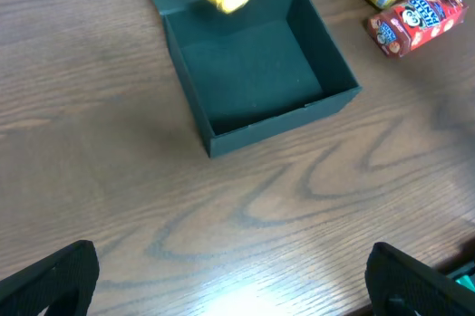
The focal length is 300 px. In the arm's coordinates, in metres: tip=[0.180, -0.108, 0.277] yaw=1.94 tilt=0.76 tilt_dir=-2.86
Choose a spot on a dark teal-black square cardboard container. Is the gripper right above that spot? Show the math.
Dark teal-black square cardboard container: pixel (268, 81)
Going straight down, the gripper lands at: (209, 248)
Error right in the image ≈ 0.081 m
Error up in the image ≈ 0.243 m
Image right, in the arm's axes = (cos(yaw), sin(yaw)) = (cos(1.94), sin(1.94)) = (-0.361, 0.933)
Image up, in the arm's axes = (-sin(yaw), cos(yaw)) = (-0.933, -0.361)
Move = error right × image right + error up × image up = 0.081 × (-0.361, 0.933) + 0.243 × (-0.933, -0.361) = (-0.256, -0.012) m
Target = tip + move = (0.180, -0.108) + (-0.256, -0.012) = (-0.076, -0.120) m
Distance to move = √((-0.256)² + (-0.012)²) = 0.256 m
Lined up (within 0.02 m)? 0.256 ≥ 0.02, so no
